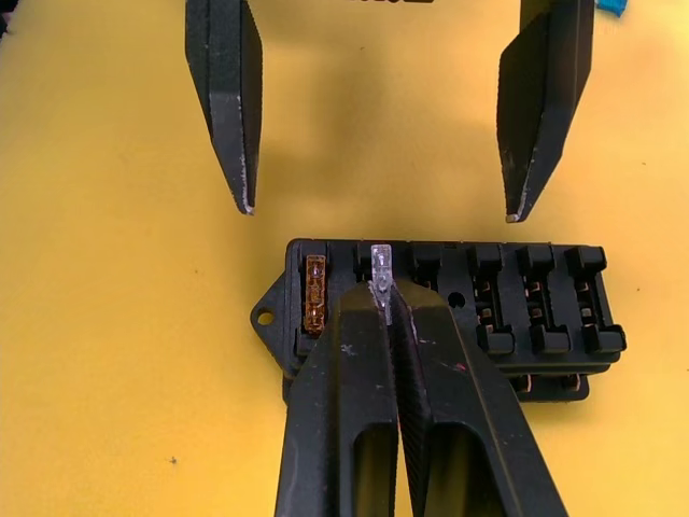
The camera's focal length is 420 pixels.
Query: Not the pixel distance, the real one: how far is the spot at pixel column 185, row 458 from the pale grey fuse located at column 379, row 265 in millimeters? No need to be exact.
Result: roughly 77mm
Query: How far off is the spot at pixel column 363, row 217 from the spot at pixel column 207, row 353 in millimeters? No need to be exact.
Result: roughly 68mm
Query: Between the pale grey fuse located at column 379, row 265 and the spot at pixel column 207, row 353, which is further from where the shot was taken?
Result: the spot at pixel column 207, row 353
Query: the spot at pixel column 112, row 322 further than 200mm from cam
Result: no
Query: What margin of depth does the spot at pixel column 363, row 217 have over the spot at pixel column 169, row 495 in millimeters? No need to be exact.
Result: roughly 35mm
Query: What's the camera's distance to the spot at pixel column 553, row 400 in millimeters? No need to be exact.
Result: roughly 123mm
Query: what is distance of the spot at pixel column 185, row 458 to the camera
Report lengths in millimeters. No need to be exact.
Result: roughly 117mm
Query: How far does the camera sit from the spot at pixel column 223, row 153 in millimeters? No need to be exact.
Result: roughly 100mm
